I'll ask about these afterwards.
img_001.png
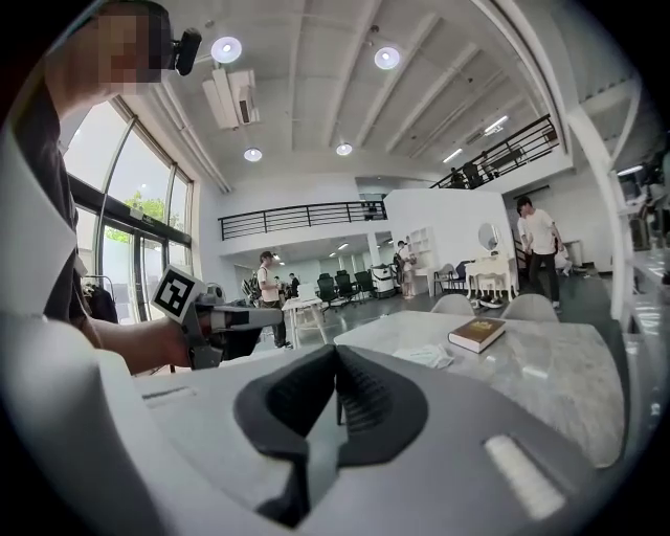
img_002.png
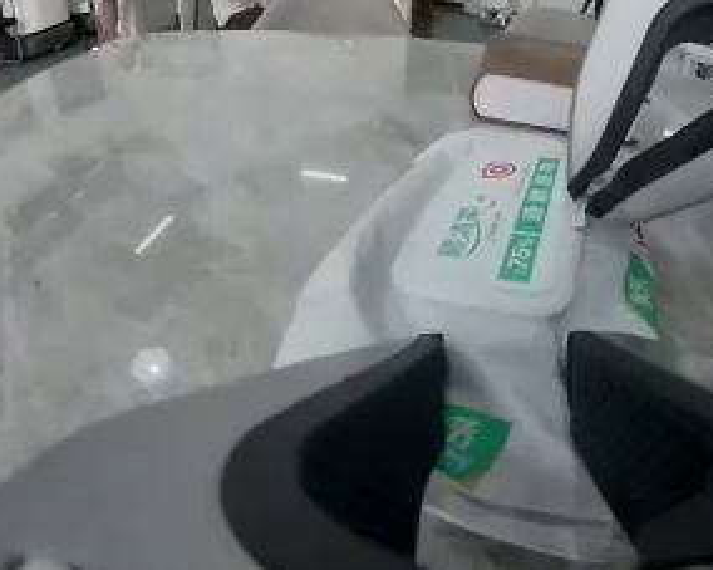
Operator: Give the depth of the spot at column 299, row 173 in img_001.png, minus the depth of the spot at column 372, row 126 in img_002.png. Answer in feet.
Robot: 17.0 feet
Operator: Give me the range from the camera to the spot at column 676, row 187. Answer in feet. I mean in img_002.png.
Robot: about 0.3 feet
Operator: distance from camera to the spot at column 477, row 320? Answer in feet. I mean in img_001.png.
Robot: about 1.9 feet
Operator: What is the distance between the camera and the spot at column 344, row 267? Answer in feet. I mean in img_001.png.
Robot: about 27.6 feet
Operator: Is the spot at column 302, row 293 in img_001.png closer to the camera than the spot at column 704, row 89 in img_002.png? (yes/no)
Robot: no
